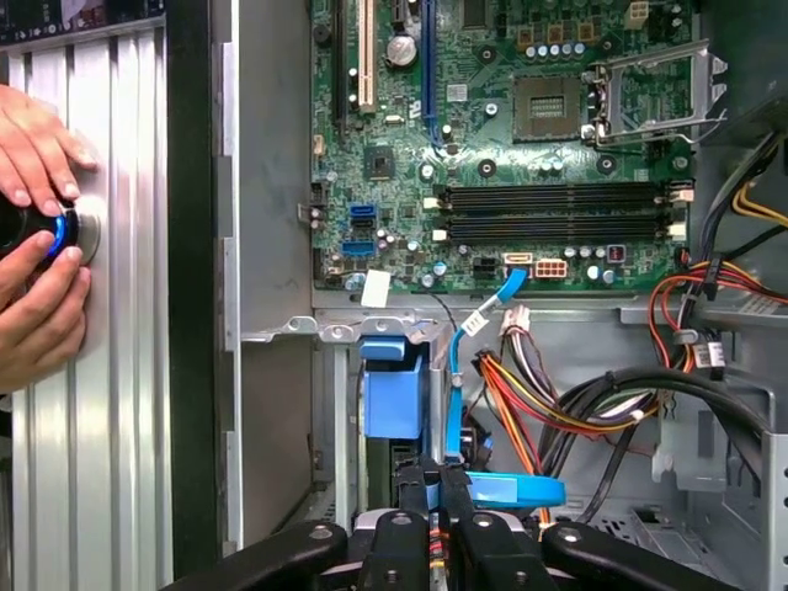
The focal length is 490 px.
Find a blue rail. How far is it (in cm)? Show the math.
Location: (515, 489)
Edge pixels: (515, 509), (516, 473)
Size in the image = sqrt((516 - 515)^2 + (509 - 473)^2) = 36 px
Physical size: about 1.1 cm
Depth = focal length * physical size / size in the image = 490 * 1.1 / 36 = 15.0 cm
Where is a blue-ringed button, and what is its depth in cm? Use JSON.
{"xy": [59, 234], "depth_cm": 37.3}
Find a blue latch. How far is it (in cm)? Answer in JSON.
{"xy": [395, 392], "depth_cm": 19.4}
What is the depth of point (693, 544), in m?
0.290
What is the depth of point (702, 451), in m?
0.267
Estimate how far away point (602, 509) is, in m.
0.329
